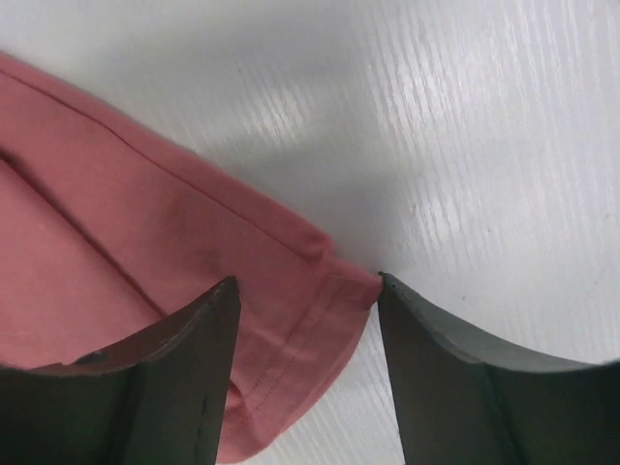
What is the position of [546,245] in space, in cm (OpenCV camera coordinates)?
(9.0, 0.3, 14.1)

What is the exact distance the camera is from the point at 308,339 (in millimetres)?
148

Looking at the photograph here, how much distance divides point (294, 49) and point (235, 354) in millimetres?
116

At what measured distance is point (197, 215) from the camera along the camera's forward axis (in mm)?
138

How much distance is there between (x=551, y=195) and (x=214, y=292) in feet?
0.408

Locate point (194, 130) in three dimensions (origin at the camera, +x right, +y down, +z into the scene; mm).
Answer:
(-42, -39, 136)

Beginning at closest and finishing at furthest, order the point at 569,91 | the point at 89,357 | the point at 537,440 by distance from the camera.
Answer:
1. the point at 537,440
2. the point at 89,357
3. the point at 569,91

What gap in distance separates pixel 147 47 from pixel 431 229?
121mm

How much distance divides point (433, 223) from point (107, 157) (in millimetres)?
123

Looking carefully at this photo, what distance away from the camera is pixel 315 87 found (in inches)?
5.16

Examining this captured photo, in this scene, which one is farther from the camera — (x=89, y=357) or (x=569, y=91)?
(x=569, y=91)

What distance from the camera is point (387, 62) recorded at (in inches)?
4.96

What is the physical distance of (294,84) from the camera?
0.131 meters

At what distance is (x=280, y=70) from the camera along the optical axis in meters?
0.130

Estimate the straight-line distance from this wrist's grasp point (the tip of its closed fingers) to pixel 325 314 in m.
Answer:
0.015

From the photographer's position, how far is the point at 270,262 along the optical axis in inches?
5.58

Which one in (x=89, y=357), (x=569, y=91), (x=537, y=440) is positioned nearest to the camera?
(x=537, y=440)

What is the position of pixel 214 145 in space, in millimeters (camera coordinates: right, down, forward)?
(-35, -34, 137)

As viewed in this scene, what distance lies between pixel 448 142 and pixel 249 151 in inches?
2.80

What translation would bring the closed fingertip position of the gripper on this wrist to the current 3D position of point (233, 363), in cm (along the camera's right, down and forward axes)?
(-3.0, 3.3, 0.3)

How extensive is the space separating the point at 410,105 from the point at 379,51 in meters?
0.020

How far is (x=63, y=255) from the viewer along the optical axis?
0.143m

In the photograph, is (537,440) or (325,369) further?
(325,369)

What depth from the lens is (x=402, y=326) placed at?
108 millimetres

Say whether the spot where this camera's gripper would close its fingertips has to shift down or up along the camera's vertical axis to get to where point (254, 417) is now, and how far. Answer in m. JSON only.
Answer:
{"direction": "down", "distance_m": 0.059}

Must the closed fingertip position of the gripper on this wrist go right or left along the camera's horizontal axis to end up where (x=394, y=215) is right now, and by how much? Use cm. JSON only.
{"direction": "right", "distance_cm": 3.3}

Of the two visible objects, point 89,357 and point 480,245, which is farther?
point 480,245
